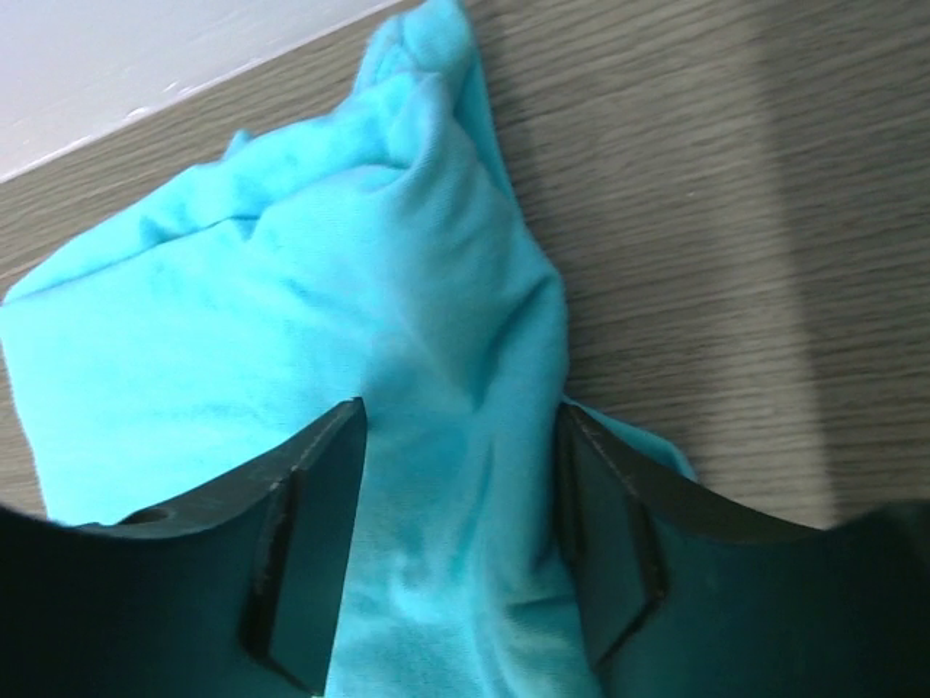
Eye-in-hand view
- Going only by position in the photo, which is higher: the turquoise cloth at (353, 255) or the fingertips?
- The turquoise cloth at (353, 255).
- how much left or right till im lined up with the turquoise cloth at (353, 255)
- Left 2.4 cm.
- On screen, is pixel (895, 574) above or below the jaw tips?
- Below.
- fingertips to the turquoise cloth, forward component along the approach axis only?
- 2.0 cm.
